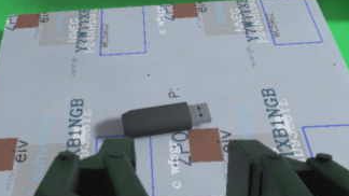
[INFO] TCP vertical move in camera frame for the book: up
